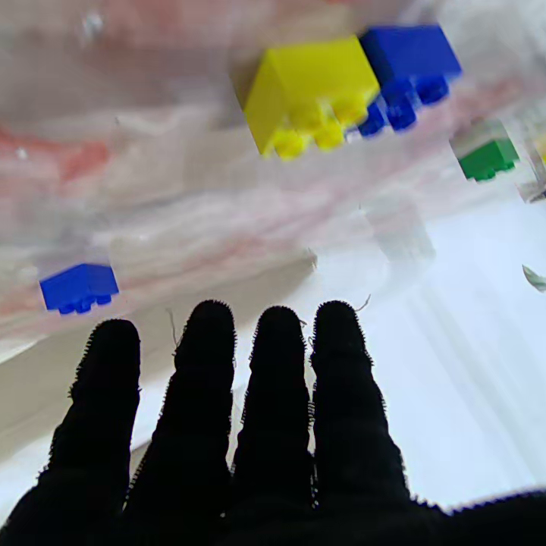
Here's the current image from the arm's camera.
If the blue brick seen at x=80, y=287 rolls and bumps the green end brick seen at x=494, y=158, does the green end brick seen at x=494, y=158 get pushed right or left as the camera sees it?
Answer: right
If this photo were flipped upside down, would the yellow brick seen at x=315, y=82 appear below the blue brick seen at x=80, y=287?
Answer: yes
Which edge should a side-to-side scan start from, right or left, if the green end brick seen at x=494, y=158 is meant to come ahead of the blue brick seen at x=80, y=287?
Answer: right
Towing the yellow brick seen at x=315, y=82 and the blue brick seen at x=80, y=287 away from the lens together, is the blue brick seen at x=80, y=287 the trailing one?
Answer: no
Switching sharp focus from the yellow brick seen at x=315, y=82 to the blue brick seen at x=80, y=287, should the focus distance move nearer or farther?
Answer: farther
